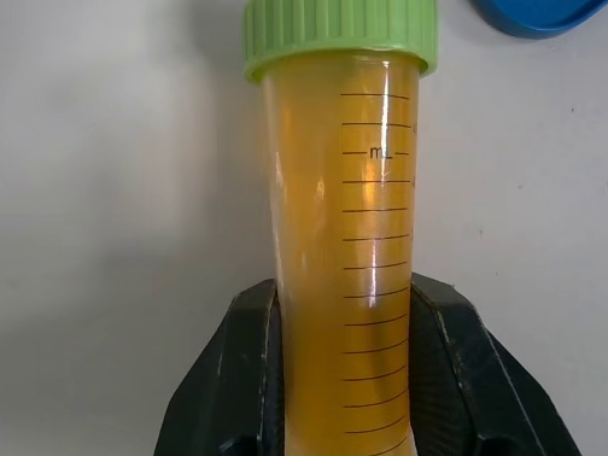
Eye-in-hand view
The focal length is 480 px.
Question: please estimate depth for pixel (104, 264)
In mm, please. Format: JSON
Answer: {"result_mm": 97}

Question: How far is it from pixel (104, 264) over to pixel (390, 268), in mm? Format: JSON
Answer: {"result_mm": 58}

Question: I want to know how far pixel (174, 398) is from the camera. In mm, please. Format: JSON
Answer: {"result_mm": 64}

